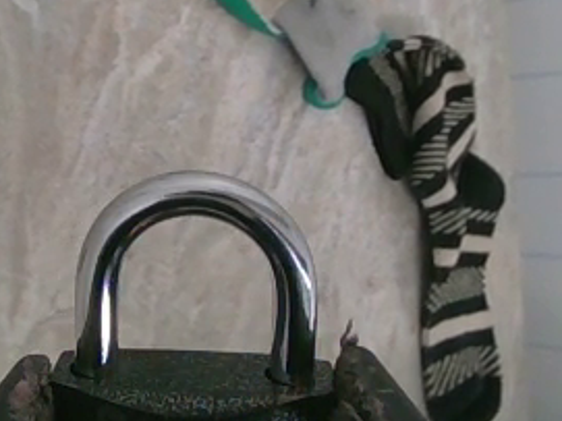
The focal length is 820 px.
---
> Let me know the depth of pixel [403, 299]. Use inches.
Close to 18.9 inches.
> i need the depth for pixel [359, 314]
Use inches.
17.6 inches, roughly.
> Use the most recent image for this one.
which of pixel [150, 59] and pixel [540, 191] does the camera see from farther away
I'd go with pixel [540, 191].
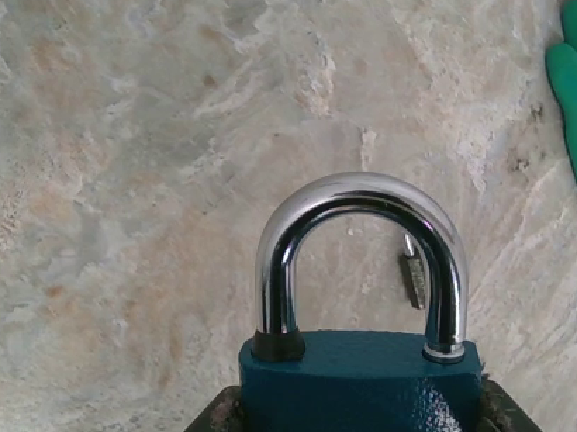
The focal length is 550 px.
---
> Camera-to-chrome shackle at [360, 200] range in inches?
The depth is 3.2 inches.
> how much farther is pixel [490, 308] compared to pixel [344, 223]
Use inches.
That's about 2.2 inches.
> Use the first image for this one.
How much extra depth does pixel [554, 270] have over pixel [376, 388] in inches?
Pixel [554, 270] is 23.2 inches farther back.
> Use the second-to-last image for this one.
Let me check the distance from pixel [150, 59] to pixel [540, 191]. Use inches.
It comes to 17.1 inches.
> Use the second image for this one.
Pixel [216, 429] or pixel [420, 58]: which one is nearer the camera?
Pixel [216, 429], it seems.
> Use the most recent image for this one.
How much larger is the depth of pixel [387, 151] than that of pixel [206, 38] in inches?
Pixel [387, 151] is 1.8 inches farther back.
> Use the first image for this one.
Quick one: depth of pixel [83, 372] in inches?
About 3.7 inches.
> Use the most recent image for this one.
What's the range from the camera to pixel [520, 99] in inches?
Pixel [520, 99] sits about 11.8 inches away.
